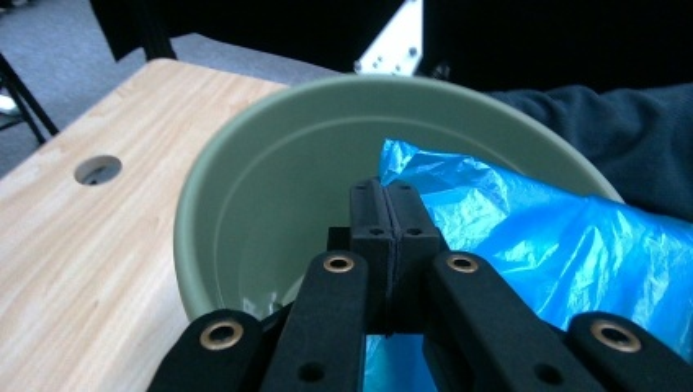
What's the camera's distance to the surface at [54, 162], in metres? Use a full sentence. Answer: The surface at [54, 162] lies at roughly 0.415 metres from the camera.
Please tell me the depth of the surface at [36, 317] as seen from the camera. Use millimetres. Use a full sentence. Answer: Along the camera's viewing axis, the surface at [36, 317] is 302 millimetres out.
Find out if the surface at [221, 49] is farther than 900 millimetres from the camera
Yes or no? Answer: Yes
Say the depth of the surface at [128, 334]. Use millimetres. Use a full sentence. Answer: The surface at [128, 334] appears at a camera distance of 301 millimetres.
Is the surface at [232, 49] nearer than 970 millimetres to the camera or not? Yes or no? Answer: No
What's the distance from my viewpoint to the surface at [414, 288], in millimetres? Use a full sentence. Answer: The surface at [414, 288] has a depth from the camera of 82 millimetres.
